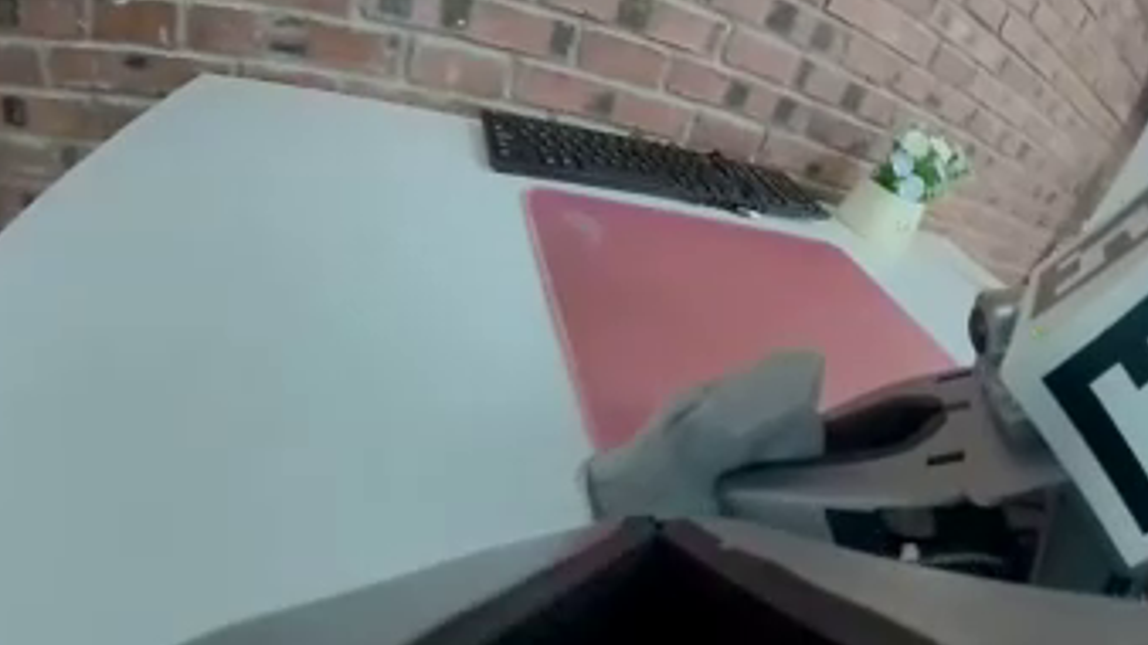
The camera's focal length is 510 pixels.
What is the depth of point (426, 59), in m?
0.510
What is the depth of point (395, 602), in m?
0.069
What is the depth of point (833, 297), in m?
0.490
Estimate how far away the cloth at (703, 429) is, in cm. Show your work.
Actual size ≈ 3.7 cm
Endpoints: (682, 393), (730, 475)
Size in pixels = √((730 − 682)² + (475 − 393)²) = 95 px
Distance = focal length × actual size ÷ size in pixels = 510 × 3.7 ÷ 95 = 19.9 cm
